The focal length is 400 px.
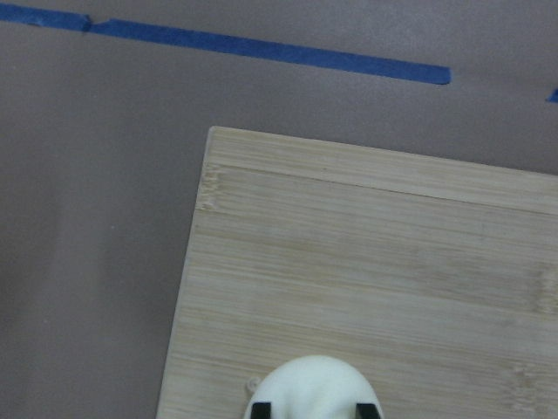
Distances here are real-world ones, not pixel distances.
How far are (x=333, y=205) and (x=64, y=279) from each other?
5.47 inches

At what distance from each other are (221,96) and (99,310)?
12.5 centimetres

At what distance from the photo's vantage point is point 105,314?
200mm

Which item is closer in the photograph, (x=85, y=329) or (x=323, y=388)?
(x=323, y=388)

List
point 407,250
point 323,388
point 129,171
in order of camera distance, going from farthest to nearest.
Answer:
point 129,171 → point 407,250 → point 323,388

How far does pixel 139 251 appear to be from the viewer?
203mm

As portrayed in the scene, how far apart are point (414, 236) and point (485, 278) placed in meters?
0.037

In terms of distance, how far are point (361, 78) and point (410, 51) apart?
3.0cm

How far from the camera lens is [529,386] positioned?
18.0 cm

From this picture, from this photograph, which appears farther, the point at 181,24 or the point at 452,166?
the point at 181,24

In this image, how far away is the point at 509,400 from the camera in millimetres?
180

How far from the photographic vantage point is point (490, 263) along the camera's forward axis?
0.187m

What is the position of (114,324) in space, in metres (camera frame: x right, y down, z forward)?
(-0.082, 0.057, 0.199)

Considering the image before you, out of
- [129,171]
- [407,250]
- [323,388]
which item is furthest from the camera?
[129,171]

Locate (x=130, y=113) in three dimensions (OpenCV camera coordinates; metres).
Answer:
(-0.079, -0.050, 0.211)

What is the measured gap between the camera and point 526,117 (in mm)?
210

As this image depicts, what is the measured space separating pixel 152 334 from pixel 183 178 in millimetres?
79

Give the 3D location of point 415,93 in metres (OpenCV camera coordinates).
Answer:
(0.071, -0.060, 0.212)

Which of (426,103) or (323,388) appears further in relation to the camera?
(426,103)

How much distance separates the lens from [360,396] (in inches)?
6.44

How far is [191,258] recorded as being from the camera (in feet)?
0.619

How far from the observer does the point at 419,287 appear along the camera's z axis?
0.609 ft

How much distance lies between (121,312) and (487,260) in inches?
6.99
